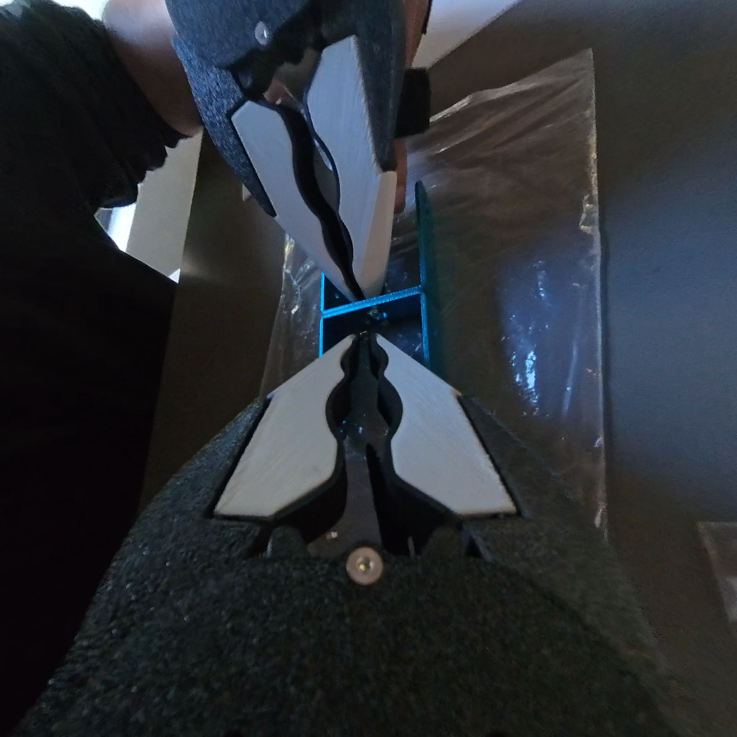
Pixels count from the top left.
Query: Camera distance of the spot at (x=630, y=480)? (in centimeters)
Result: Somewhere near 10.8 cm.
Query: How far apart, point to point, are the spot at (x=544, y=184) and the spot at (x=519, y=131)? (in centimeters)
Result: ~3.7 cm
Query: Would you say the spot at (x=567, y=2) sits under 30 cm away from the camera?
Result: Yes.
